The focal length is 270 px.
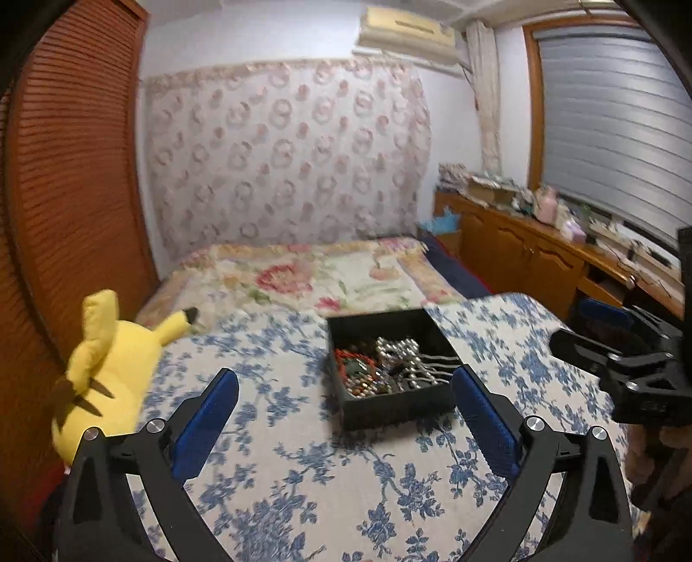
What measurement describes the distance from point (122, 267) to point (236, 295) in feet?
1.689

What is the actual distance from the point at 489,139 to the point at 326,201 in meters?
1.463

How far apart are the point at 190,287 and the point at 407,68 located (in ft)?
7.319

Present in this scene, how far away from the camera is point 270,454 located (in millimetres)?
215

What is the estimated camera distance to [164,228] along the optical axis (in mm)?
1755

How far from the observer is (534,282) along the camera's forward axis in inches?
49.25

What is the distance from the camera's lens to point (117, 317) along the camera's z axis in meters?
0.437

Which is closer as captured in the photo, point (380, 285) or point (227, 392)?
point (227, 392)

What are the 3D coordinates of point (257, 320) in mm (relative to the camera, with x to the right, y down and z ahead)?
(-250, 76, 730)

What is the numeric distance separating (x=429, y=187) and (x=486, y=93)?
104.7cm

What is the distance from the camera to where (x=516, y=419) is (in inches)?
2.62

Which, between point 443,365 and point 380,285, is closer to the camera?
point 443,365

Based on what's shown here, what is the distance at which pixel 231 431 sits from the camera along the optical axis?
0.765 feet

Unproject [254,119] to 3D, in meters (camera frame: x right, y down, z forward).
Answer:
(-0.671, -1.286, 1.572)

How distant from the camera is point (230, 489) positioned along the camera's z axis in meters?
0.176

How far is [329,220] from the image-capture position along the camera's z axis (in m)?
2.109

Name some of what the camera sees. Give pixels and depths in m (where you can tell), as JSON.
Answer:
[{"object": "black open box", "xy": [389, 409], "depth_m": 0.229}, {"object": "blue floral cloth", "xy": [303, 476], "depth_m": 0.198}, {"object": "cluttered wooden cabinet", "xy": [540, 242], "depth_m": 1.183}, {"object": "floral cover", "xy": [303, 276], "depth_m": 1.151}, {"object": "yellow plush toy", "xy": [108, 359]}]
